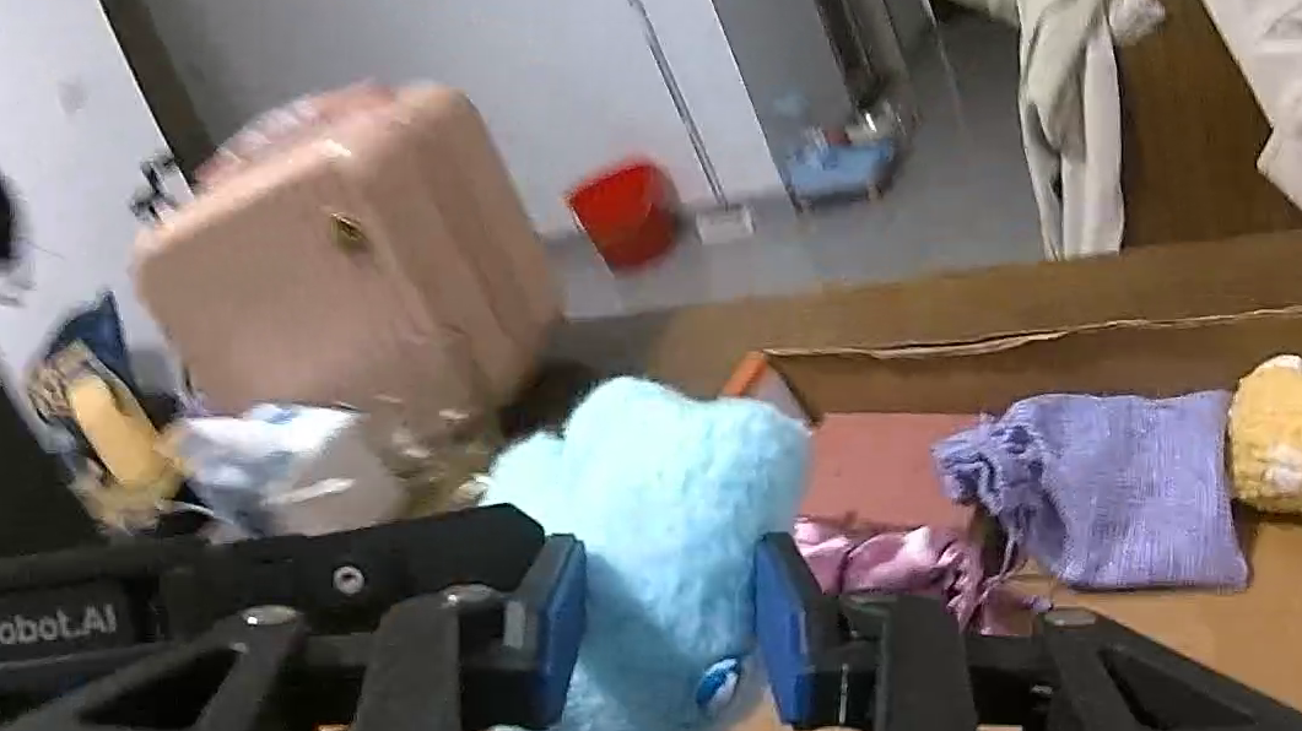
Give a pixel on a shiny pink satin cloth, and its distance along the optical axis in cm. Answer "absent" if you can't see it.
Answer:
[874, 547], 32.6 centimetres
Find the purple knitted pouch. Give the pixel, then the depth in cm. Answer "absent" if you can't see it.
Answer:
[1119, 487], 31.2 centimetres
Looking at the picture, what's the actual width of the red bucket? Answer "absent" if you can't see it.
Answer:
Edge to edge, the red bucket spans 33.1 centimetres.
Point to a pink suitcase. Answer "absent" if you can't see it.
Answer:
[346, 255]
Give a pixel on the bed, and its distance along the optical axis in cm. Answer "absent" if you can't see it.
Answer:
absent
